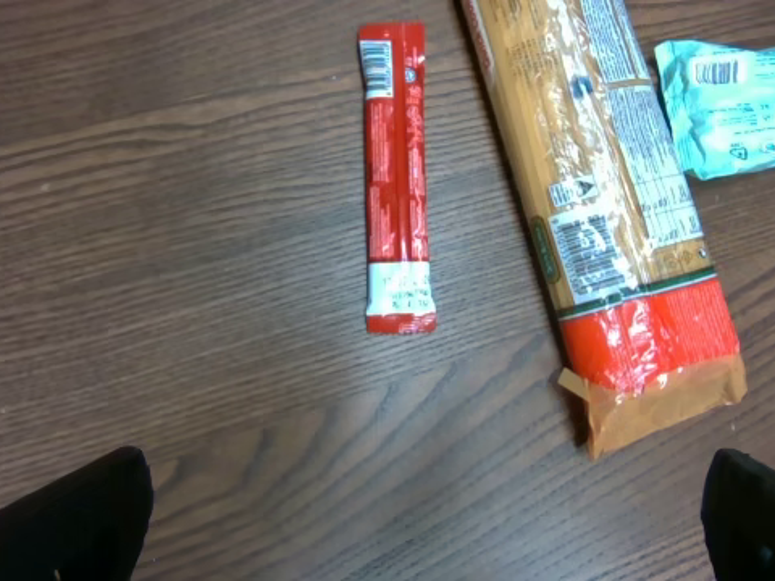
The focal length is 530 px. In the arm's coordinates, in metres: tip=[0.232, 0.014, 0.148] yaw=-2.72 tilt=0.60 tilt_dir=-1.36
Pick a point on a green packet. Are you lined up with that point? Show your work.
Green packet: pixel (774, 104)
Going straight down, the gripper lands at: (369, 403)
Offset right in the picture ~ 0.206 m
Offset up in the picture ~ 0.155 m
Picture right, in the arm's axes = (cos(yaw), sin(yaw)) = (cos(-2.72), sin(-2.72)) = (-0.912, -0.409)
Picture up, in the arm's axes = (-sin(yaw), cos(yaw)) = (0.409, -0.912)
Move = offset right * picture right + offset up * picture up = 0.206 * (-0.912, -0.409) + 0.155 * (0.409, -0.912) = (-0.124, -0.226) m
New position = tip + move = (0.232, 0.014) + (-0.124, -0.226) = (0.108, -0.212) m
Length of the move = sqrt((-0.124)**2 + (-0.226)**2) = 0.258 m
Lined up (within 0.02 m)? 0.258 >= 0.02, so no
